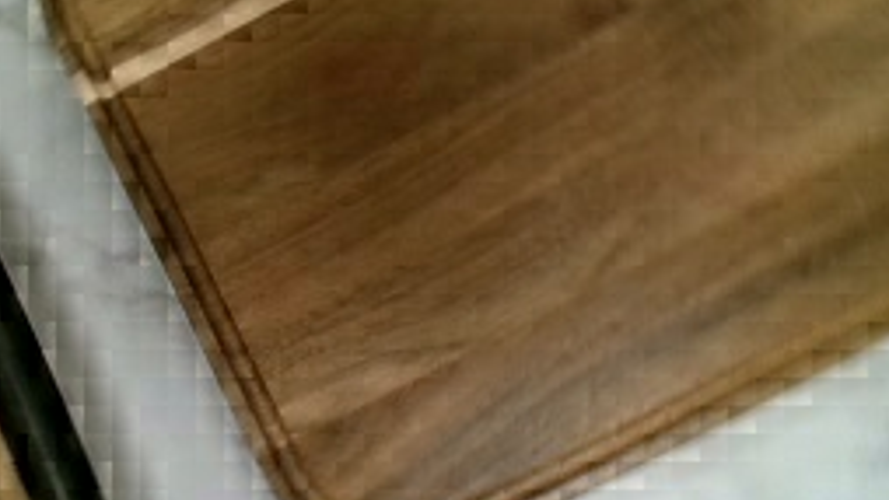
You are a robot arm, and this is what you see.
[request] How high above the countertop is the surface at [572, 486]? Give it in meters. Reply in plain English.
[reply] Measured up from the countertop, the surface at [572, 486] is at 0.017m.
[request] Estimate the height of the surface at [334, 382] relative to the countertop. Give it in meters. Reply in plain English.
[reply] Measured up from the countertop, the surface at [334, 382] is at 0.015m.
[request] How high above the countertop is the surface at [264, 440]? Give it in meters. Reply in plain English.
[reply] The surface at [264, 440] is 0.015m above the countertop.
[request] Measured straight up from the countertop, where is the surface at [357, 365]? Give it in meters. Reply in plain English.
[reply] Relative to the countertop, the height of the surface at [357, 365] is 0.015m.
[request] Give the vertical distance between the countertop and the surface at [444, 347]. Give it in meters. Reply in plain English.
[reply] The surface at [444, 347] is 0.016m above the countertop.
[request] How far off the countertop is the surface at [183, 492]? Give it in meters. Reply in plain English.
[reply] The surface at [183, 492] is 0.000m above the countertop.
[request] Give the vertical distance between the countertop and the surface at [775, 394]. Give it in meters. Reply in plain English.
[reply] The surface at [775, 394] is 0.017m above the countertop.
